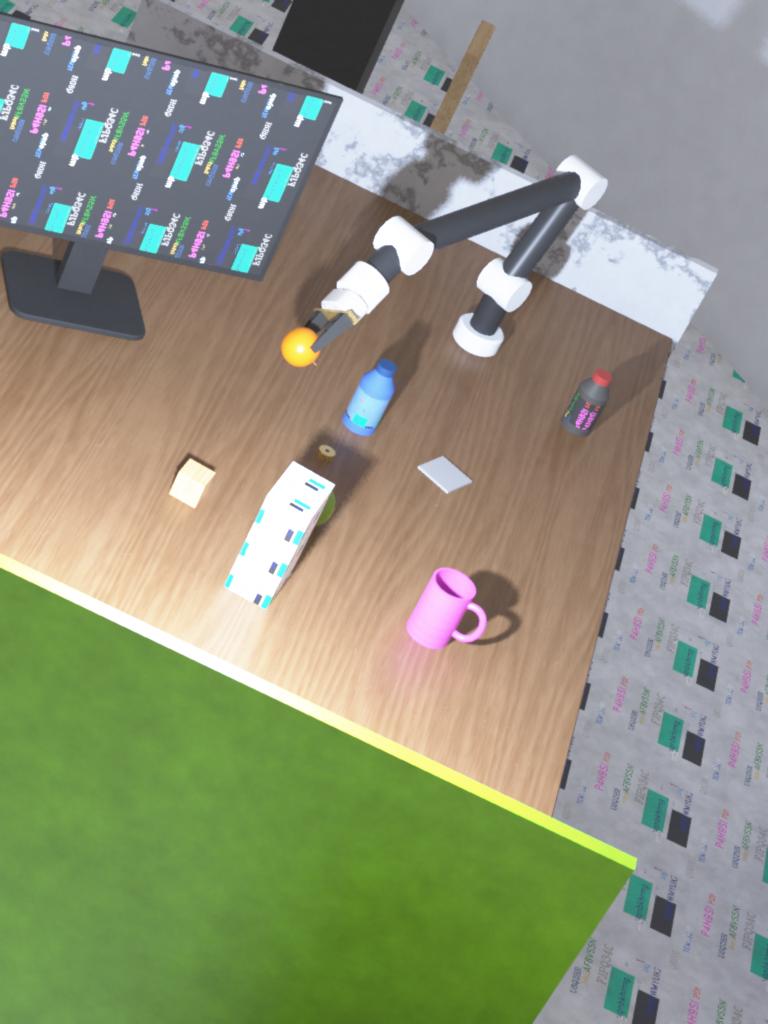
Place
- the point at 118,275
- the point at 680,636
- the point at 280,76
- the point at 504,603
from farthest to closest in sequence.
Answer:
the point at 680,636 → the point at 280,76 → the point at 118,275 → the point at 504,603

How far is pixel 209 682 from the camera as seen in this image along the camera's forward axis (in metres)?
2.757

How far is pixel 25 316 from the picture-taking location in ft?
12.459

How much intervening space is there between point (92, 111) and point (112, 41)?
0.119 m

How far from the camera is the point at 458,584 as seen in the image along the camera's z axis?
11.748 ft

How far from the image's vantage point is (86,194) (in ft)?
12.373

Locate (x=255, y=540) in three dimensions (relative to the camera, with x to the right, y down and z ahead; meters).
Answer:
(-0.177, 0.039, 3.443)

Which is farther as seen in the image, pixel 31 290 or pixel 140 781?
pixel 31 290

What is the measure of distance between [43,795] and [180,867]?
180mm

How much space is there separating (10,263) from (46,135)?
0.273 m

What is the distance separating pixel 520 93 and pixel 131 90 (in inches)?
138.85

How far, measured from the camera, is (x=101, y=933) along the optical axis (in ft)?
9.812

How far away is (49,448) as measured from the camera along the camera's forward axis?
358.1 cm

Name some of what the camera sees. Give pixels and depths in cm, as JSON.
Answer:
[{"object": "bottle", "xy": [370, 399], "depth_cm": 388.5}, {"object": "gear", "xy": [325, 454], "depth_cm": 382.1}]

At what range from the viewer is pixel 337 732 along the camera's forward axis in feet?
9.040

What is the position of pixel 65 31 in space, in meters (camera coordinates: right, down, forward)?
(-0.456, -0.688, 3.581)

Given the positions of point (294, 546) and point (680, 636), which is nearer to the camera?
point (294, 546)

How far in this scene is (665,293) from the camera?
178.18 inches
